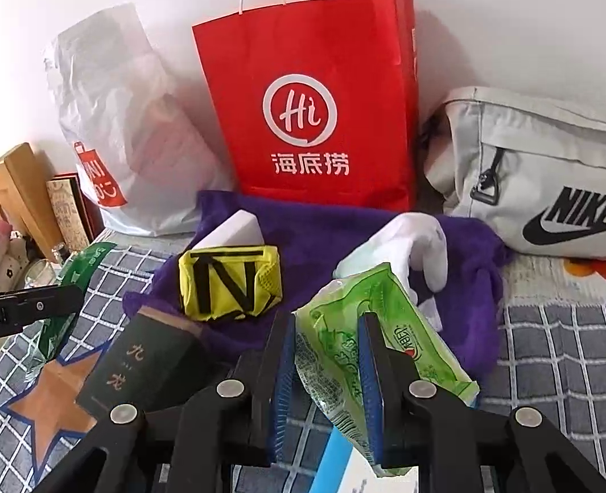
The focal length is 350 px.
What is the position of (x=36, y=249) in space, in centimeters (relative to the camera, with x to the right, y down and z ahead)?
(-94.5, 2.1, 97.5)

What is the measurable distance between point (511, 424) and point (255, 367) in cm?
6.5

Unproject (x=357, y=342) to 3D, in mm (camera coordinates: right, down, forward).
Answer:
(19, 33, 118)

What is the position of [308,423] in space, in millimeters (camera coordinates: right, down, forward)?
(2, 146, 265)

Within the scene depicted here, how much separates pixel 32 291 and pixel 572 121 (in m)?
0.477

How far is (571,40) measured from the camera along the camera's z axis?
0.290 m

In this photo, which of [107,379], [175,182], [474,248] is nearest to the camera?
[107,379]

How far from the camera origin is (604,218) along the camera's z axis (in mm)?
278

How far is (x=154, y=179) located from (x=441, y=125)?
0.364m

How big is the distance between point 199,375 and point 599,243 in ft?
1.463

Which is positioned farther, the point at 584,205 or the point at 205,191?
the point at 205,191

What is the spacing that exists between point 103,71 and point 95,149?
0.099 metres

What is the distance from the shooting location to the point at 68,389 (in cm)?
31.3

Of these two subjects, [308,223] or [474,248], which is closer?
[474,248]

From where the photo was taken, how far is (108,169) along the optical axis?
1.292ft

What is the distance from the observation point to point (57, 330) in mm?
189

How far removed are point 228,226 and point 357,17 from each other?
26.4cm

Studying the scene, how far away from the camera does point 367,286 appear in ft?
0.425

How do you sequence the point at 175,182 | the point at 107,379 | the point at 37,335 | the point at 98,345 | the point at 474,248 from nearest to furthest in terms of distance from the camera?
the point at 37,335 < the point at 107,379 < the point at 474,248 < the point at 98,345 < the point at 175,182

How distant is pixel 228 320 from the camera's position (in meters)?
0.350

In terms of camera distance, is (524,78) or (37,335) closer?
(37,335)

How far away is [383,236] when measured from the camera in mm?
343

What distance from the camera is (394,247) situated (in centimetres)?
30.5
